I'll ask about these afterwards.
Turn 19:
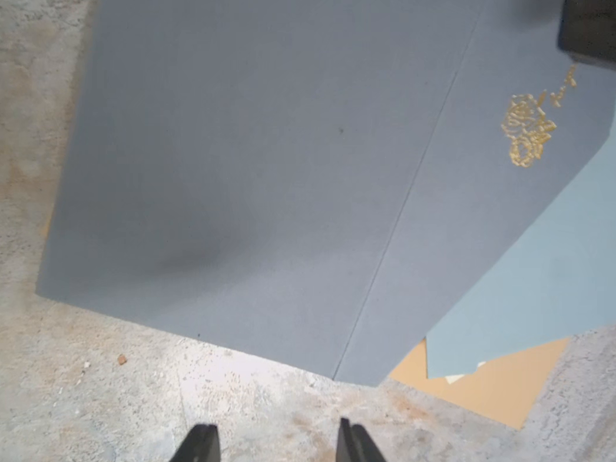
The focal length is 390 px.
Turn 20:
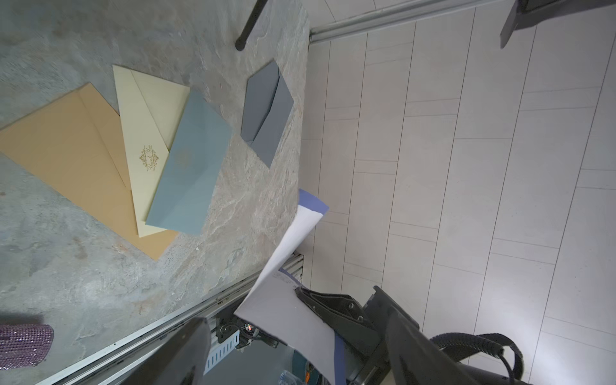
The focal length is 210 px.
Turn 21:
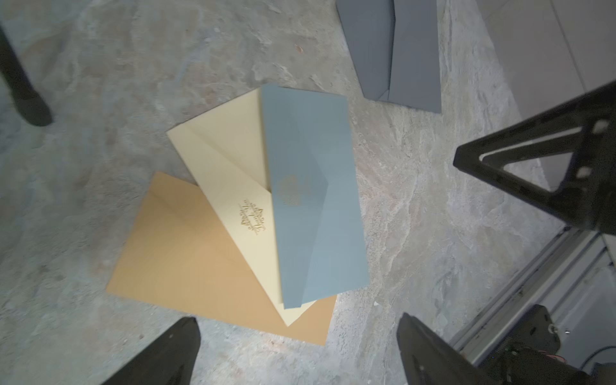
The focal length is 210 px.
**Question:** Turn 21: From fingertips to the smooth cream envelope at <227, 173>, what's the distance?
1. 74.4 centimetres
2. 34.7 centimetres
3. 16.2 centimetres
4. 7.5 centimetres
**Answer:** 3

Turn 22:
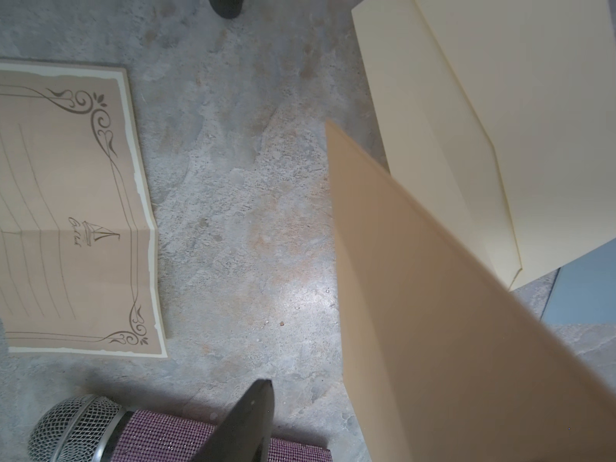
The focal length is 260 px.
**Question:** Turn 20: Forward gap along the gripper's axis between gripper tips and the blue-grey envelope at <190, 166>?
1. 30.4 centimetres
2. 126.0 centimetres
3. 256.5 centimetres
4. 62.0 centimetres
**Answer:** 1

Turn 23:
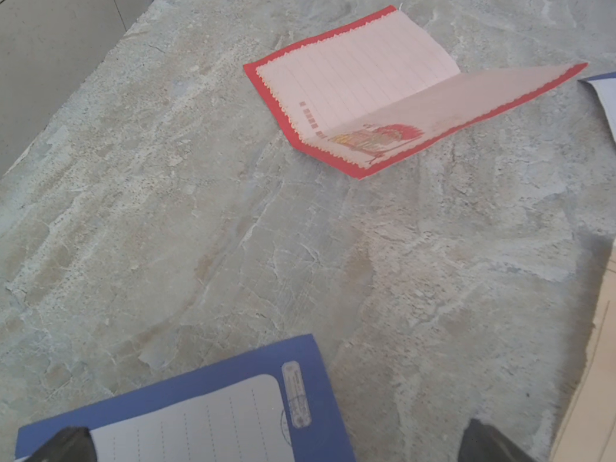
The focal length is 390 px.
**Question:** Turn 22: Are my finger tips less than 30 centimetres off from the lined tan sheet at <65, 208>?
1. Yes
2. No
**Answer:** 1

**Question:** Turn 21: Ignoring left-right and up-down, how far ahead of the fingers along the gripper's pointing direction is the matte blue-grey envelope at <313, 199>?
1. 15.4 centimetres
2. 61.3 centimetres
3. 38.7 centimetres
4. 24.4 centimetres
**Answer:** 1

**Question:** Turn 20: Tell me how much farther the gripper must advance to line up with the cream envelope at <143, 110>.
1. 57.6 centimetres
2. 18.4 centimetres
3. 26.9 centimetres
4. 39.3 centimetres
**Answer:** 3

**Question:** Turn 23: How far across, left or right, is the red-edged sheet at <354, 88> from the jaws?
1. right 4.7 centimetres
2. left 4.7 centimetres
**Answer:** 1

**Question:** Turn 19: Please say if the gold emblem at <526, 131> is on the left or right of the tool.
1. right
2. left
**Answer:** 1

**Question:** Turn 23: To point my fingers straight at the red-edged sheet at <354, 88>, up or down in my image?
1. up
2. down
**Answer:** 1

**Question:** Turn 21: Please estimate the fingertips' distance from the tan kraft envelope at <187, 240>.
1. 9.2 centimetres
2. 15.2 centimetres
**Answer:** 2

